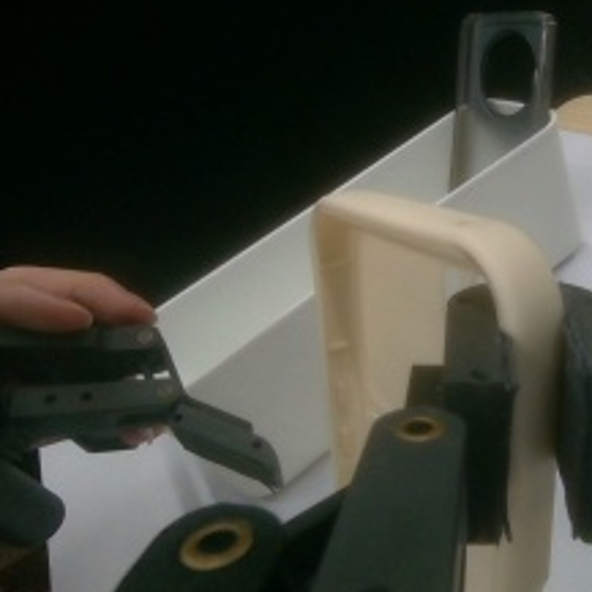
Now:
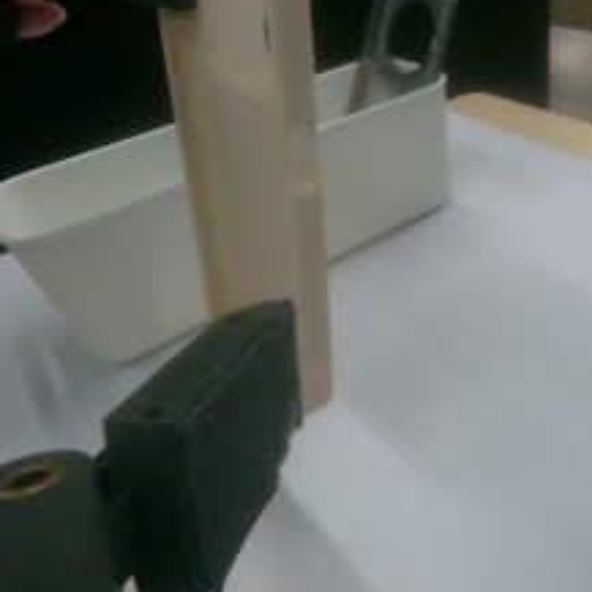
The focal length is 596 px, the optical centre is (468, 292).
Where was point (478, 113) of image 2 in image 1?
[590, 122]
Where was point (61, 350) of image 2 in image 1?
[213, 480]
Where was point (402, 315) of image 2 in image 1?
hidden
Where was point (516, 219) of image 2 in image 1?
out of view
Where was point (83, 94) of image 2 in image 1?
[201, 176]
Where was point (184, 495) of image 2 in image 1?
on the gripper
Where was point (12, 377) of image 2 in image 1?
[173, 516]
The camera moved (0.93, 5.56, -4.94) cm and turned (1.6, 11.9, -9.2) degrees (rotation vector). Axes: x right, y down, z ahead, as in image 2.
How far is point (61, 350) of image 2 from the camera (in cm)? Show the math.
Same point in image 1: (213, 480)
Lens distortion: small
Without the rotation = (213, 480) rotated by (-1.6, -11.9, 9.2) degrees = (13, 464)
Disparity in y = 464 - 350 = 114 px
Pixels from centre = 464 - 292 = 172 px
Depth = (focal length * move down - pixels from centre * move ahead) / disparity = (596 * 5.56 - 172 * (-4.94)) / 114 = (3313.76 - (-849.68)) / 114 = 4163.44 / 114 = 36.5 cm
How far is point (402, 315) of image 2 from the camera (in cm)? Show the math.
Same point in image 1: hidden, so can't triangulate
Depth ≈ 35.6 cm
